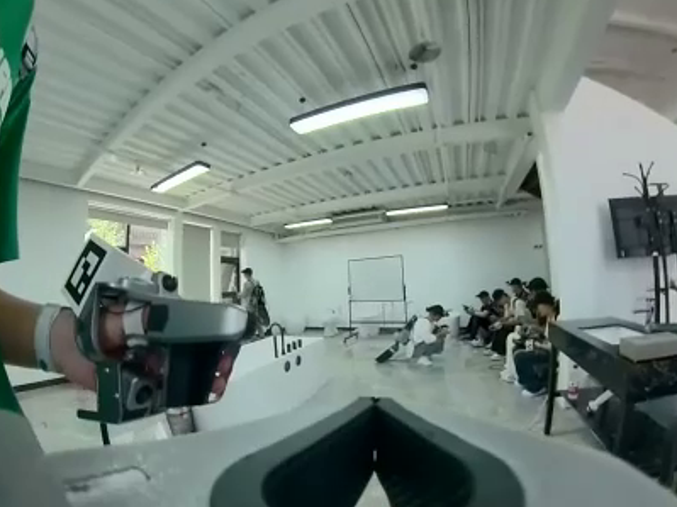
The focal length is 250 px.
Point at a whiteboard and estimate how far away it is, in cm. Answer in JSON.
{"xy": [372, 278], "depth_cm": 491.9}
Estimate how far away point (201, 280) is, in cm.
431.5
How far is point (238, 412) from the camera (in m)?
1.532
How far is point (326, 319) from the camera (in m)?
5.017
